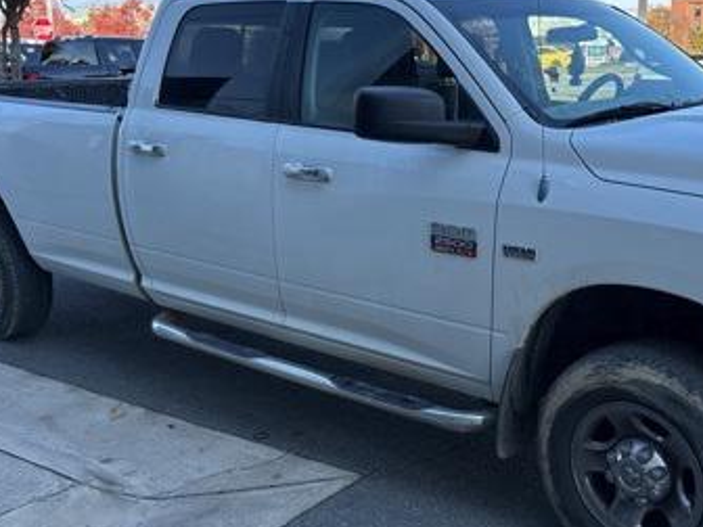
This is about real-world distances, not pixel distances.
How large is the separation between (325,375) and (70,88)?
3.45 m

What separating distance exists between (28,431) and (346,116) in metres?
2.12

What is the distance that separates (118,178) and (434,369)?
198 centimetres

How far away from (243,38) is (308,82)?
502mm

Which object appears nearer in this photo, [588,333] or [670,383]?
[670,383]

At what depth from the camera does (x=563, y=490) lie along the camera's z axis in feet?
11.0

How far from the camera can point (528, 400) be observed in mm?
3547

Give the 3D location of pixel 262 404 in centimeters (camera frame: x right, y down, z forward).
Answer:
(-43, 69, 502)

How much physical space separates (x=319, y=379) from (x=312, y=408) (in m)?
0.91

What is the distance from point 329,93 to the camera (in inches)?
160

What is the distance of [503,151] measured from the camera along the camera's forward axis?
11.0 feet

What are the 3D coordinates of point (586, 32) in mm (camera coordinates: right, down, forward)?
(961, -946, 4050)

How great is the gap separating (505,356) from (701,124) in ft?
3.43

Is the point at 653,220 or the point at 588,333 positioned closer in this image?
the point at 653,220

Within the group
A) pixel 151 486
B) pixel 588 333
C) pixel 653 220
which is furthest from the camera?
pixel 151 486

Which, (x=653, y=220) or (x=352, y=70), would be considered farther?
(x=352, y=70)

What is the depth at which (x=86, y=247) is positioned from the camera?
17.4 feet

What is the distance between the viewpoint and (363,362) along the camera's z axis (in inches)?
160

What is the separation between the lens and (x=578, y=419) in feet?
10.8

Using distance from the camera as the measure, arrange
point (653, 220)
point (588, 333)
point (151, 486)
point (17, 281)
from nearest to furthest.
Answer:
point (653, 220) → point (588, 333) → point (151, 486) → point (17, 281)

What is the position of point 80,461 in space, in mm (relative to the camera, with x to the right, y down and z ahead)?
(-1142, 841, 4413)

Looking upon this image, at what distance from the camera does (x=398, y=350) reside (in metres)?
3.84

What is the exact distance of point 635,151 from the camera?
311 cm
